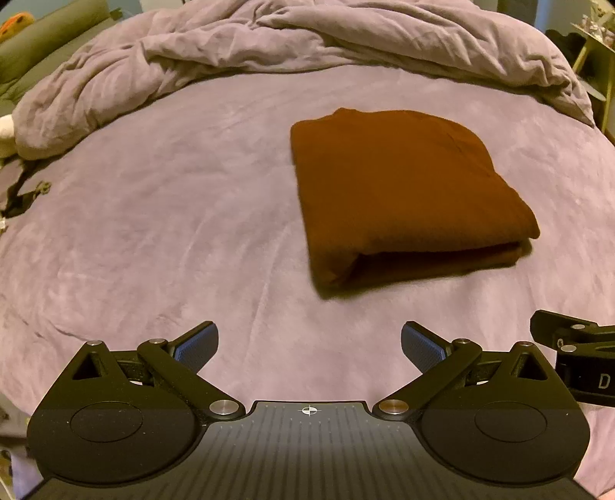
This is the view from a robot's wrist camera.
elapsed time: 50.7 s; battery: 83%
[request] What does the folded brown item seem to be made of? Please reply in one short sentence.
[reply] It seems to be made of soft fabric.
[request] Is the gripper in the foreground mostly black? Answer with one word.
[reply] Yes
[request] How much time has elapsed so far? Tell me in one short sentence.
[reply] The elapsed time is 50.7 s.
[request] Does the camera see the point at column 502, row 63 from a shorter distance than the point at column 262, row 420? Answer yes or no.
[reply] No.
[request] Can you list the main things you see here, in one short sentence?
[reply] I see a folded brown cloth item on a mauve bed, a bunched-up cover, a green cushioned piece at the back and a black gripper.
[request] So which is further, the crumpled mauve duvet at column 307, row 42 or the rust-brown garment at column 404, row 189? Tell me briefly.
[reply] Probably the crumpled mauve duvet.
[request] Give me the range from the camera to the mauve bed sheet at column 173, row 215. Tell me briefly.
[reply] Maybe 350 mm.
